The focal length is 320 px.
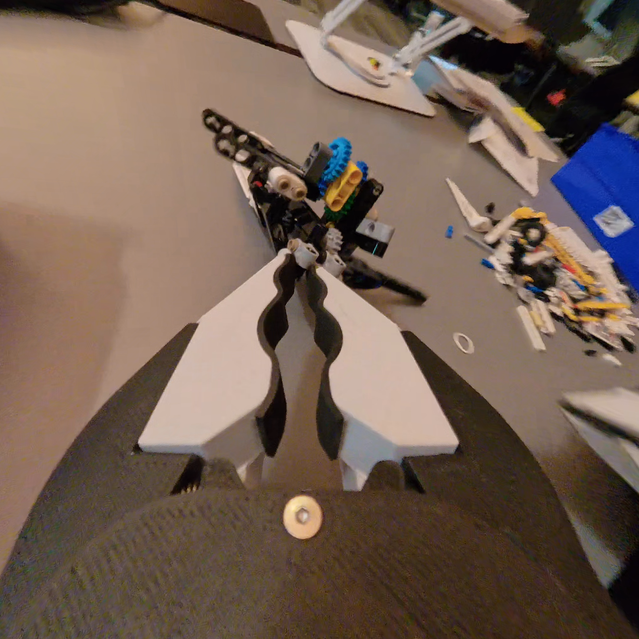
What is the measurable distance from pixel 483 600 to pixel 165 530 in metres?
0.045

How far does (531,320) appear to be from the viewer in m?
0.326

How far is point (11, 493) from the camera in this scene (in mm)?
121

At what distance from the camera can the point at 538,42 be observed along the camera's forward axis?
1.875 metres

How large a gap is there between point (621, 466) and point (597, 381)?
226mm

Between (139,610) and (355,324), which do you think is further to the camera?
(355,324)

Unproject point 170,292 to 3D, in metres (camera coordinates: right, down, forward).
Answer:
(-0.086, -0.017, 0.182)

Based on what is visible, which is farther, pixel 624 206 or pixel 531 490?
pixel 624 206

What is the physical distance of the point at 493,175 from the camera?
48.5 cm

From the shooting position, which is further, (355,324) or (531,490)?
(355,324)

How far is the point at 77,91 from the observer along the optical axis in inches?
8.55

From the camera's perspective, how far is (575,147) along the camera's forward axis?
90.25 inches

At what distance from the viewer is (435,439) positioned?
0.069 metres

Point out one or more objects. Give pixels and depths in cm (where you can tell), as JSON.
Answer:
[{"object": "toy-brick assembly", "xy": [310, 198]}, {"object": "grey table", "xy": [88, 118], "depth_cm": 21.1}]

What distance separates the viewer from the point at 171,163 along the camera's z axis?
225 mm

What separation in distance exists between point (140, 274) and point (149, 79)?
200 millimetres

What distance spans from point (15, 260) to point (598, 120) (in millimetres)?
3090

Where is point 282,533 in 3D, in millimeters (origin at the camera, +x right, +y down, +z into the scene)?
(-6, 31, 51)
